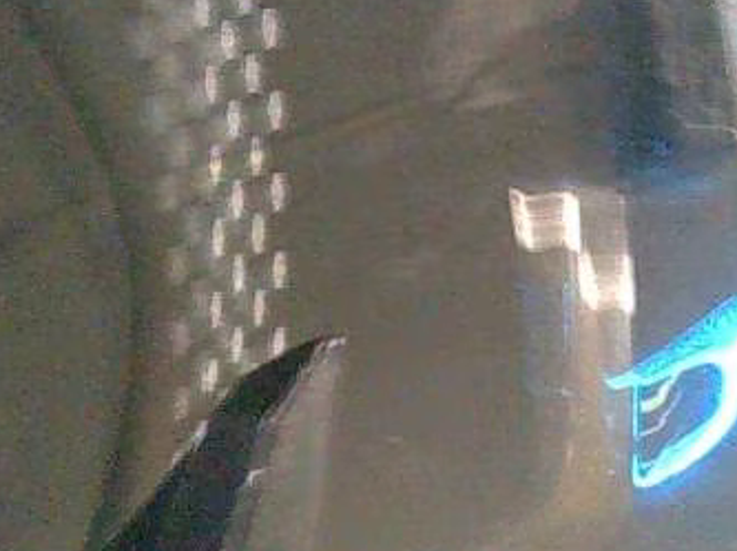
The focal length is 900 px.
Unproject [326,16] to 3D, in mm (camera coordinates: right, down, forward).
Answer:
(-14, -87, 301)

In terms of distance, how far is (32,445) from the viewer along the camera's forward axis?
0.962ft

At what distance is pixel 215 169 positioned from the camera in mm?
297

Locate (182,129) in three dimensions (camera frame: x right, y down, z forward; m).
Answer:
(-0.060, -0.048, 0.300)

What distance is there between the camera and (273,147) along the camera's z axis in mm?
296

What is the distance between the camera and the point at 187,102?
301 mm

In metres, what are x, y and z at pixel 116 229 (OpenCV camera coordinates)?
(-0.080, -0.015, 0.300)

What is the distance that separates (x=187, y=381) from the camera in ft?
0.95

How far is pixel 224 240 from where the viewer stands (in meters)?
0.29

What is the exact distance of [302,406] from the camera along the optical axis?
94 mm

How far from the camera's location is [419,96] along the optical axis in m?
0.29

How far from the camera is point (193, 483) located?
83 millimetres
